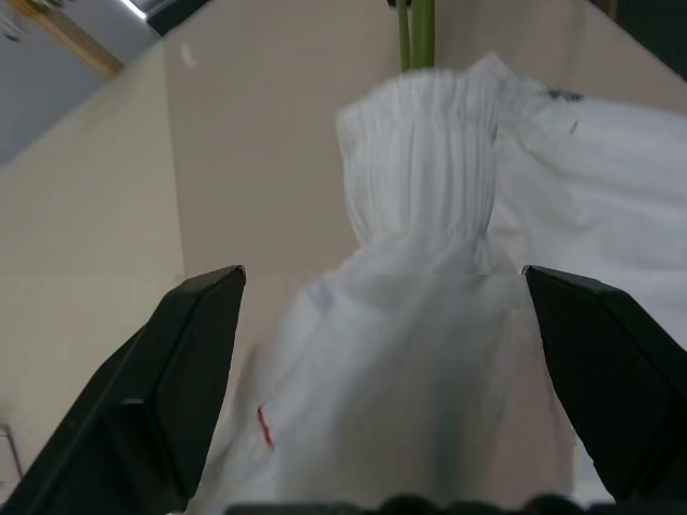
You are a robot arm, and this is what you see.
Q: Tell me the distance from the viewpoint to the point at <655, 157>.
A: 122 mm
B: 213 mm
C: 70 mm
A: B: 213 mm
Q: Quick one: depth of the point at <549, 246>?
A: 220 mm
B: 368 mm
A: A: 220 mm
Q: distance from camera to the point at <565, 354>?
A: 19 mm
B: 41 mm
C: 86 mm
A: C: 86 mm
Q: what depth is the point at <112, 369> at
A: 37 mm
B: 13 mm
C: 22 mm
D: 64 mm
A: D: 64 mm
